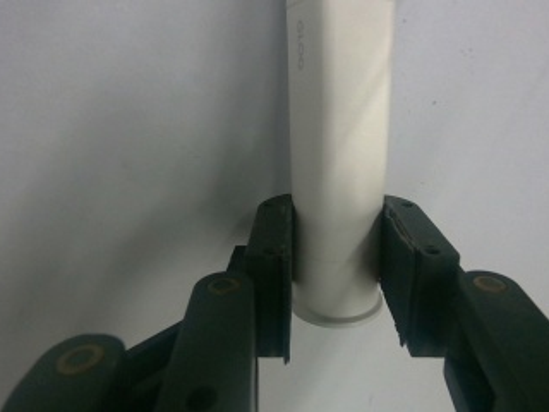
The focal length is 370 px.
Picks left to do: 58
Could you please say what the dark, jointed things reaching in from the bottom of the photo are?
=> The gripper's fingers
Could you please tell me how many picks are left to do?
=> There are 58 picks left to do.
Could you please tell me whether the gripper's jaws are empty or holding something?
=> Holding something
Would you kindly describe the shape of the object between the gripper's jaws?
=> It is a long, straight cylinder.
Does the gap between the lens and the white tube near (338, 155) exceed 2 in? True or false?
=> true
